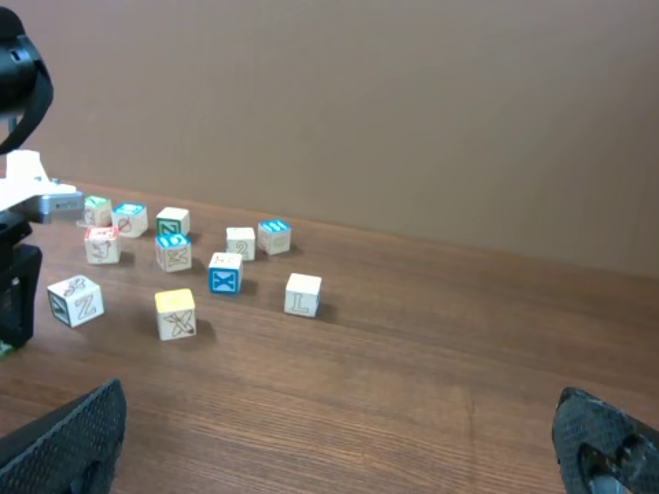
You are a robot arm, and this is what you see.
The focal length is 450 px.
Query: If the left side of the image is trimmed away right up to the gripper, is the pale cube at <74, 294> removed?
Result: Yes
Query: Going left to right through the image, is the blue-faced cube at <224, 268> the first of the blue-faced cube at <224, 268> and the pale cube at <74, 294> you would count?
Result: No
